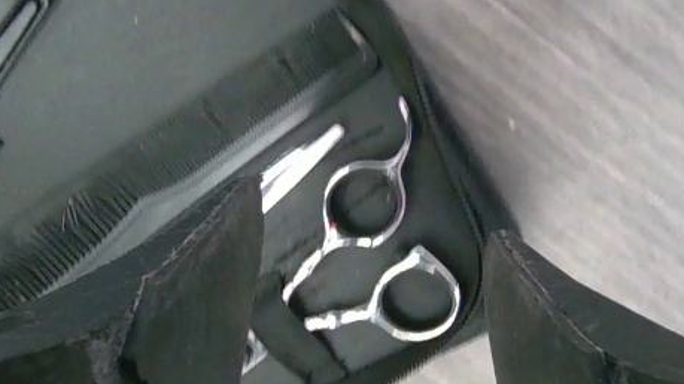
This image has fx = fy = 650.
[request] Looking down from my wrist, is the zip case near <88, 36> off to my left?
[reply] yes
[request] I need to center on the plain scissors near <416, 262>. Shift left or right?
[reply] right
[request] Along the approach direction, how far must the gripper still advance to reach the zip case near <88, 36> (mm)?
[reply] about 76 mm
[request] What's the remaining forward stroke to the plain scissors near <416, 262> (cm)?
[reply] about 2.4 cm
